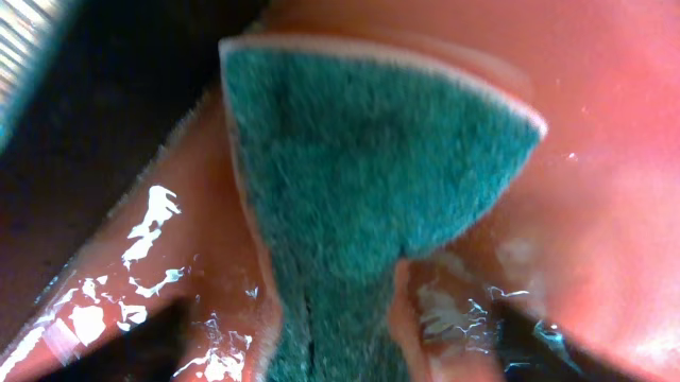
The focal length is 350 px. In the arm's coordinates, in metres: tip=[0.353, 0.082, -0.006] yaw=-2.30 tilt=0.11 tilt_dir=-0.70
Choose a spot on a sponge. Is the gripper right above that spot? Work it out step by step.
Sponge: pixel (384, 143)
Where the gripper would land: (337, 313)
Gap right in the image ≈ 0.011 m
Gap up in the image ≈ 0.046 m
Image right, in the arm's axes = (cos(yaw), sin(yaw)) = (cos(-2.30), sin(-2.30)) = (-0.666, -0.746)
Image up, in the arm's axes = (-sin(yaw), cos(yaw)) = (0.746, -0.666)
Move = gap right × image right + gap up × image up = 0.011 × (-0.666, -0.746) + 0.046 × (0.746, -0.666) = (0.027, -0.039) m
Target = tip + move = (0.353, 0.082) + (0.027, -0.039) = (0.380, 0.043) m
Length of the move = √(0.027² + (-0.039)²) = 0.047 m
Lined up (within 0.02 m)? 0.047 ≥ 0.02, so no
